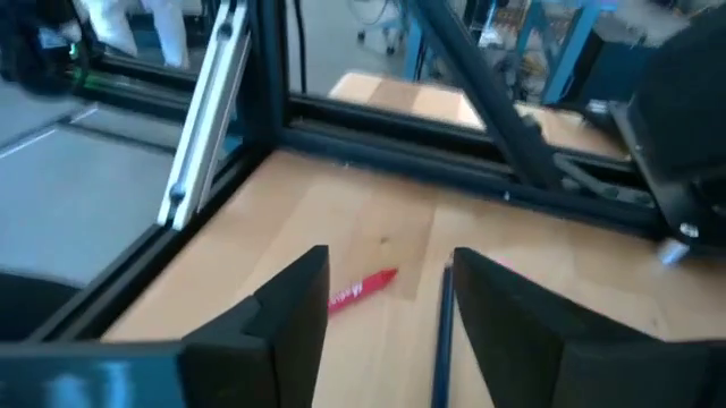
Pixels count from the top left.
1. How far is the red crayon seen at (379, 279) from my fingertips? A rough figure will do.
My estimate: 10 cm.
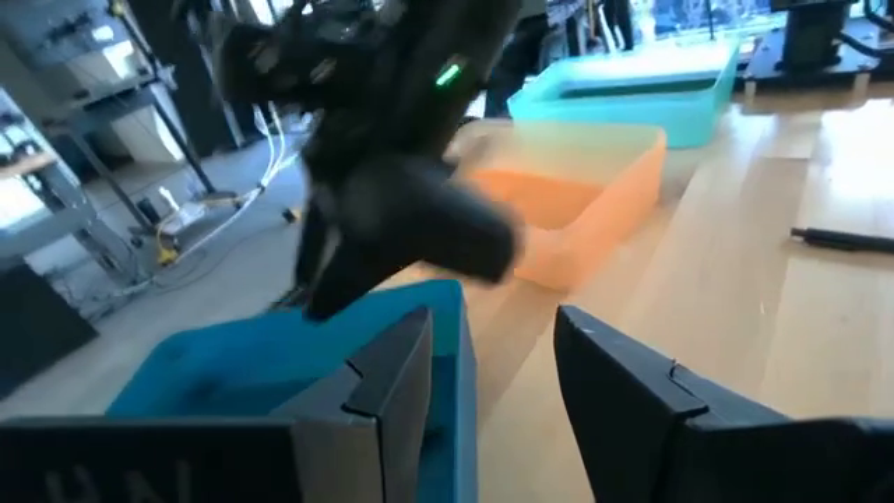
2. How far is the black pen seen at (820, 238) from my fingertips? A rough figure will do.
My estimate: 36 cm.
